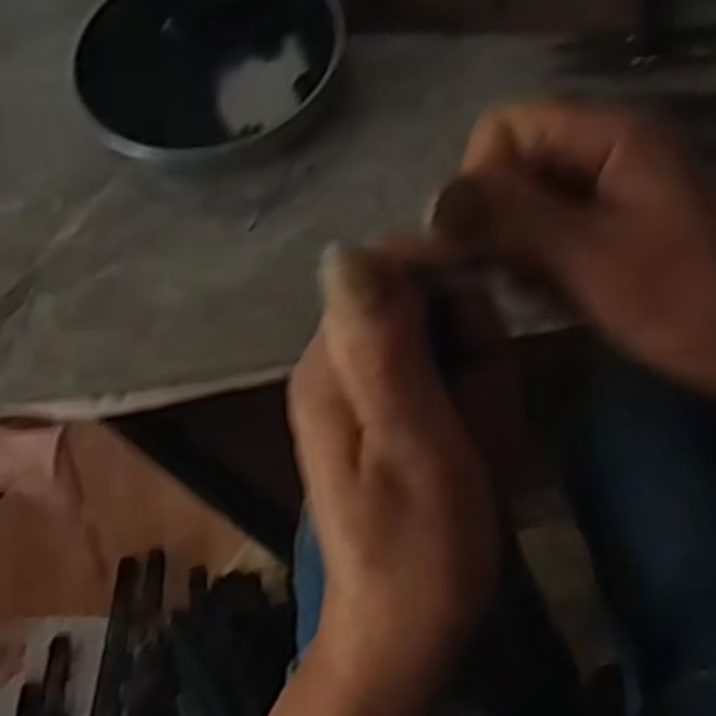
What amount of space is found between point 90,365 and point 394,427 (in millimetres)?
249

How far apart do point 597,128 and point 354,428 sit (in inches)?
4.03

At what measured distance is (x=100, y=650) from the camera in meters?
1.179

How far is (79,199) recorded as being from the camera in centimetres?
47.5

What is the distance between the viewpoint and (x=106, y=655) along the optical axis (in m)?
1.179

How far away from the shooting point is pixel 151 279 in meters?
0.445

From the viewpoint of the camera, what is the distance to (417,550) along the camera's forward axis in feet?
0.721

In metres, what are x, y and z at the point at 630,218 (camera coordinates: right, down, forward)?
(0.070, -0.036, 0.215)

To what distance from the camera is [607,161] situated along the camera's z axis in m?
0.224

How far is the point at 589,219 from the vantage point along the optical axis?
223 mm

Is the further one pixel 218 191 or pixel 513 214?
pixel 218 191

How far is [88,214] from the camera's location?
469mm

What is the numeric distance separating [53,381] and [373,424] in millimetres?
258

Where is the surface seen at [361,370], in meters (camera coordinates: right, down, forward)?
(0.002, 0.003, 0.216)

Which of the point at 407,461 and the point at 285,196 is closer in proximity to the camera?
the point at 407,461

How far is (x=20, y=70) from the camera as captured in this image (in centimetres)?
53.6

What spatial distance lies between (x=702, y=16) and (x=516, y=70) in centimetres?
10.9

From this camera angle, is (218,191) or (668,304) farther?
(218,191)

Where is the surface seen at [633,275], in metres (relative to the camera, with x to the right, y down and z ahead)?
(0.071, -0.021, 0.215)

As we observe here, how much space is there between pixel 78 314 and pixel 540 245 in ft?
0.931
